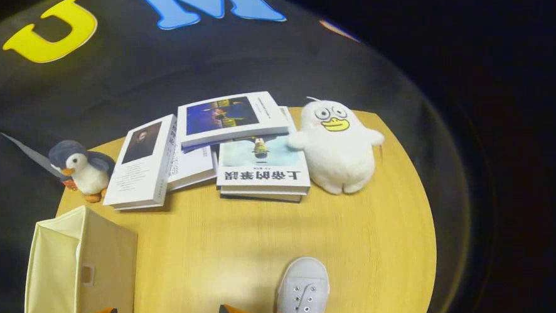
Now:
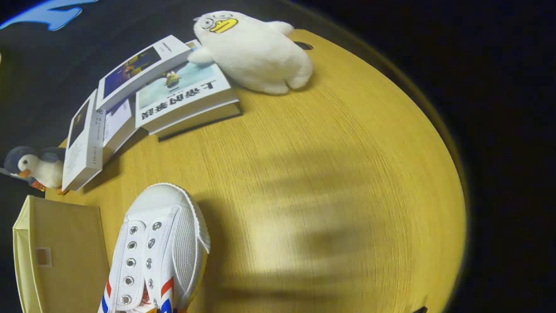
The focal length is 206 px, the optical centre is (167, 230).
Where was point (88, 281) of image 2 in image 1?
[116, 305]
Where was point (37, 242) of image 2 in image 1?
[85, 258]
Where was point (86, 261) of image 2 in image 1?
[118, 284]
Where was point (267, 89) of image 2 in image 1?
[326, 187]
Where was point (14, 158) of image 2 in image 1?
[65, 151]
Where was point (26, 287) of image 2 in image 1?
[38, 289]
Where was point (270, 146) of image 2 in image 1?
[311, 236]
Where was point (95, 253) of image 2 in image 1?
[125, 278]
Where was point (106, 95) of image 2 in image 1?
[190, 132]
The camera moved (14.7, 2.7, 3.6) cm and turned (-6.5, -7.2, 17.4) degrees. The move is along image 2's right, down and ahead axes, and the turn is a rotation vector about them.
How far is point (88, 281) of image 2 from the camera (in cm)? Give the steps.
Match in image 1: (116, 305)
Lens distortion: too large to triangulate
Depth: about 36.9 cm
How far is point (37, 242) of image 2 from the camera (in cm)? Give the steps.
Match in image 1: (85, 258)
Lens distortion: too large to triangulate
Depth: about 31.0 cm
